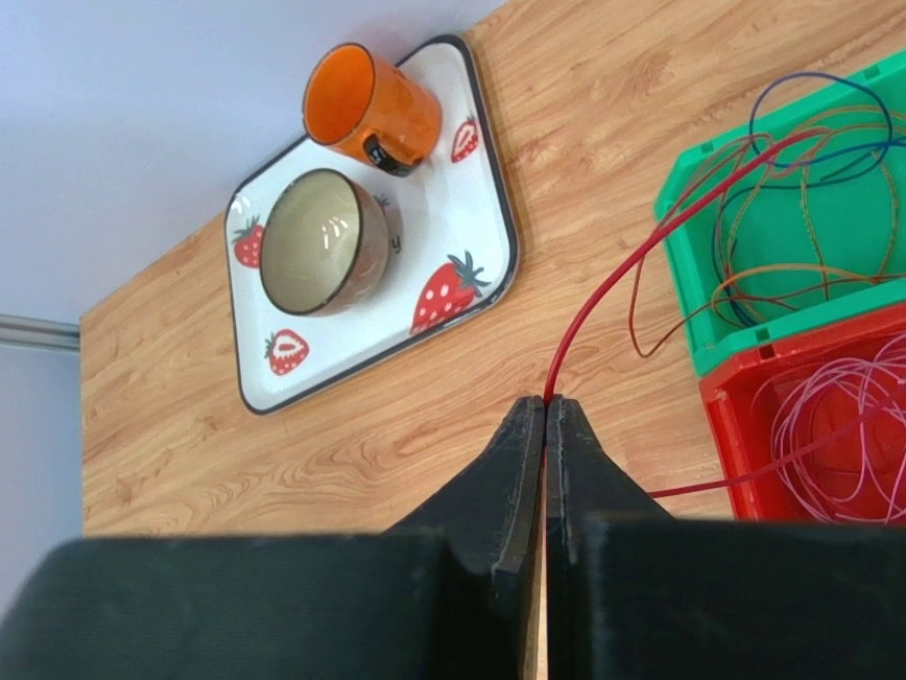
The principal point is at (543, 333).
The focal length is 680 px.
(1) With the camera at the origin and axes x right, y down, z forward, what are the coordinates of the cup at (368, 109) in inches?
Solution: (-5.4, -6.9, 20.8)
